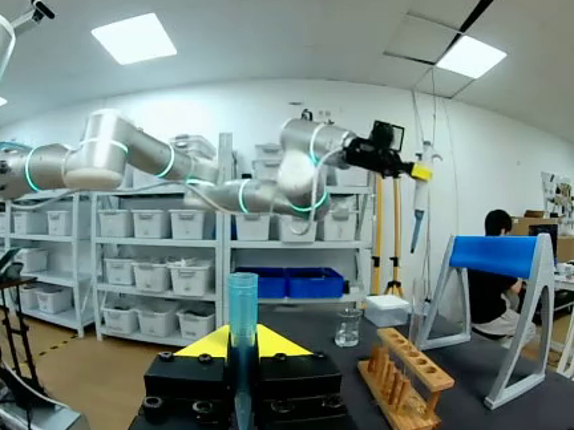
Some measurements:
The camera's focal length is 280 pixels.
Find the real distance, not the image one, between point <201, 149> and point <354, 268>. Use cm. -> 177.3 centimeters
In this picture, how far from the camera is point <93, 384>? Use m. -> 1.259 meters
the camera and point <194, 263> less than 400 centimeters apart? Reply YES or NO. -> YES
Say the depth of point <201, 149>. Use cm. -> 216.1 centimeters
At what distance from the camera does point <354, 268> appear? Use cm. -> 264.1 centimeters
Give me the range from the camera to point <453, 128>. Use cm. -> 282.6 centimeters
